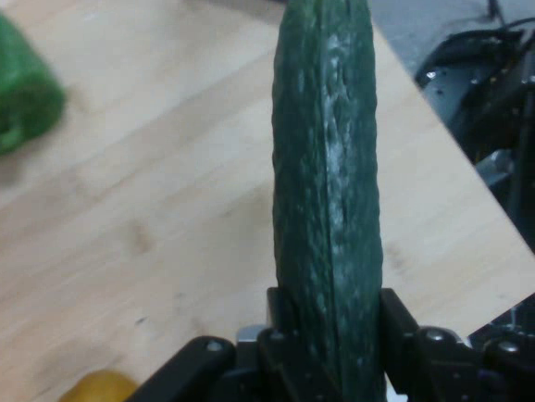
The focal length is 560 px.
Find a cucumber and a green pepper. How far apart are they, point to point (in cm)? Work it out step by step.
Cucumber: pixel (328, 252), depth ≈ 15.6 cm
Green pepper: pixel (3, 96), depth ≈ 29.8 cm
Gap across the image ≈ 16.6 cm
Depth gap = 29.8 - 15.6 = 14.2 cm
Straight-line distance = √(gap across the image² + depth gap²) = √(16.6² + 14.2²) = 21.8 cm
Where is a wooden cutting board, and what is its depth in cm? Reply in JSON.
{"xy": [102, 245], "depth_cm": 34.4}
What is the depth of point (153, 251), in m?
0.343
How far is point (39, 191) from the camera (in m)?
0.350
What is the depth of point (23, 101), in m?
0.308
